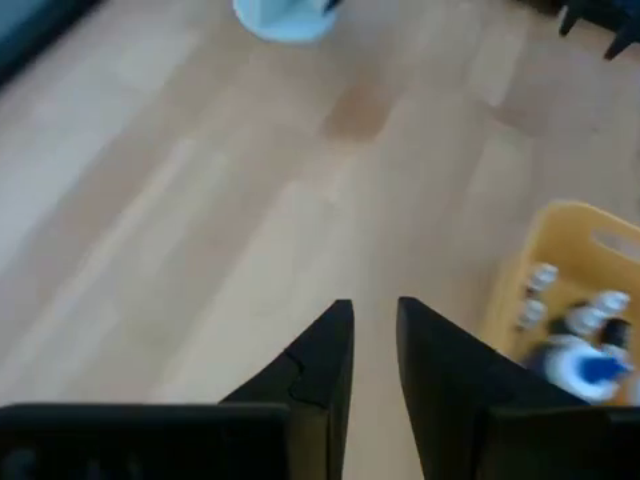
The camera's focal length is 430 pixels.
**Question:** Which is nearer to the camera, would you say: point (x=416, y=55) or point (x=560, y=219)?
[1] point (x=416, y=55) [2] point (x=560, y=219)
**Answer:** [2]

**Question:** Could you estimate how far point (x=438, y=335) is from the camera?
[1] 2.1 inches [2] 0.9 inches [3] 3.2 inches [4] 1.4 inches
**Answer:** [3]

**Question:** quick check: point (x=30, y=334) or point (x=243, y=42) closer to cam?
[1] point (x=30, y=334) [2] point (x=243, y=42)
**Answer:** [1]

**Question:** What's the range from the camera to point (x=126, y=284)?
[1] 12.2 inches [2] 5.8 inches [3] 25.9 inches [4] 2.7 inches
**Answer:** [1]

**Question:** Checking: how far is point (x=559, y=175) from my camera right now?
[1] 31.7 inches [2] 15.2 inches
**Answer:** [2]

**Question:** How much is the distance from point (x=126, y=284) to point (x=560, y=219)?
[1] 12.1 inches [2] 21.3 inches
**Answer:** [1]

